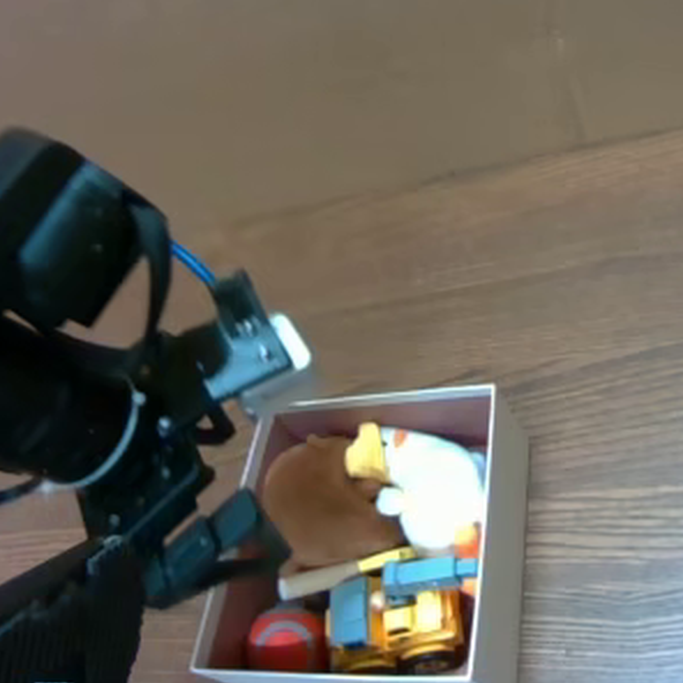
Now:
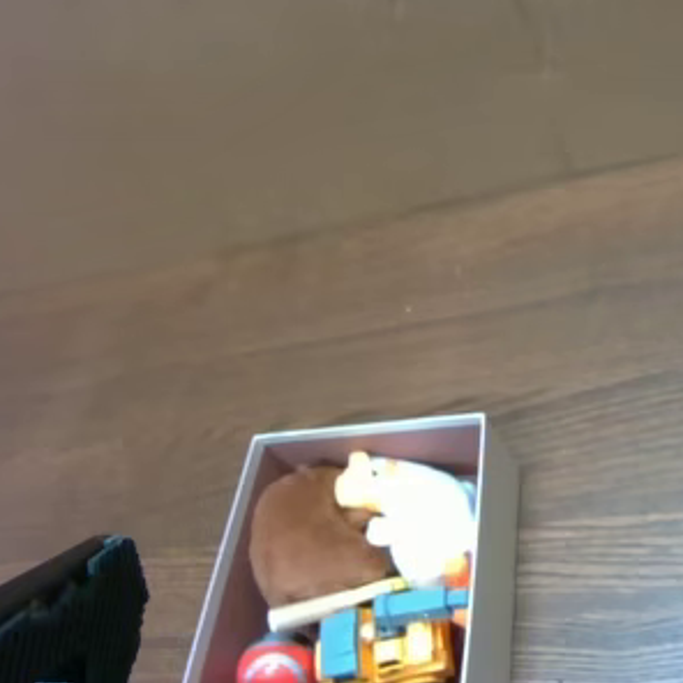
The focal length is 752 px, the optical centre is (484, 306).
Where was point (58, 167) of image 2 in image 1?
[67, 137]
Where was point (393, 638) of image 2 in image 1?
[403, 606]
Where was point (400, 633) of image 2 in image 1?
[409, 602]
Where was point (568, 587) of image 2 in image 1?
[577, 557]
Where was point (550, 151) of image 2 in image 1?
[562, 120]
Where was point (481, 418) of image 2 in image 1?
[490, 389]
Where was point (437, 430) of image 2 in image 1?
[446, 401]
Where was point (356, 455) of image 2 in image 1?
[366, 426]
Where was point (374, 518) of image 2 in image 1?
[384, 488]
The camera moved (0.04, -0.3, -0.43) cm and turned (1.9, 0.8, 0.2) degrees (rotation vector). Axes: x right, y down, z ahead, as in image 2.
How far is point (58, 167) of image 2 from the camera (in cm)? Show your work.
In image 1: (67, 137)
Lens distortion: small
Without the rotation = (67, 137) rotated by (-1.9, -0.8, -0.2) degrees = (56, 163)
Disparity in y = 163 - 167 = -4 px, too small to triangulate
Depth by eye ≈ 80.5 cm
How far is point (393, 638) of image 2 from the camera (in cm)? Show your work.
In image 1: (403, 606)
Lens distortion: small
Without the rotation = (403, 606) rotated by (-1.9, -0.8, -0.2) degrees = (392, 636)
Disparity in y = 636 - 638 = -2 px, too small to triangulate
Depth by eye ≈ 47.8 cm
